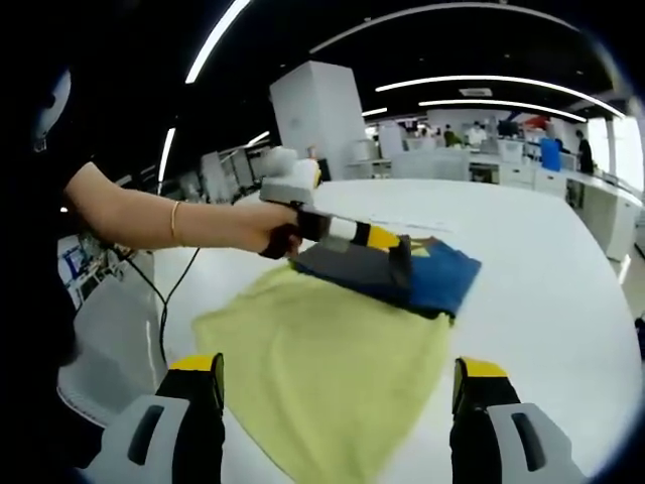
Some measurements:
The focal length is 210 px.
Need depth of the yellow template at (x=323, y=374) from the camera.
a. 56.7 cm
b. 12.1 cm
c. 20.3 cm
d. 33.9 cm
c

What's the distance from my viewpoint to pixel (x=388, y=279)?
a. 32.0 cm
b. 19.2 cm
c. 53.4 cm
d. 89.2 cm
a

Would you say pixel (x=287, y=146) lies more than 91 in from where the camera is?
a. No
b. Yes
b

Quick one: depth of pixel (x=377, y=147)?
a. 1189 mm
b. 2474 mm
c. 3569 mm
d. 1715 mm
b

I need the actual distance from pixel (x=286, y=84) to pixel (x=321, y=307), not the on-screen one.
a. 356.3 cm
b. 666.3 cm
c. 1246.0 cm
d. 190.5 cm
a

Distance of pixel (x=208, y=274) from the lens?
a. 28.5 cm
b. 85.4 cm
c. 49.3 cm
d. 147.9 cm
c

